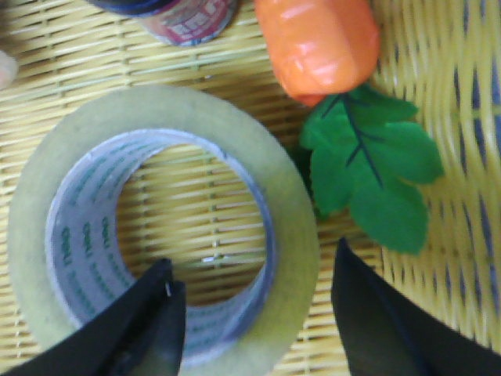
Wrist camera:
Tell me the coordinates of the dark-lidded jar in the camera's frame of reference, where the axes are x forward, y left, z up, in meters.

(0.141, 0.025, 0.057)

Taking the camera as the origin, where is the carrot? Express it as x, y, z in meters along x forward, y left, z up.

(0.136, -0.026, 0.048)

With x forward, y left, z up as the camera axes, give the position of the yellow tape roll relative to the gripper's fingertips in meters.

(0.020, 0.064, 0.032)

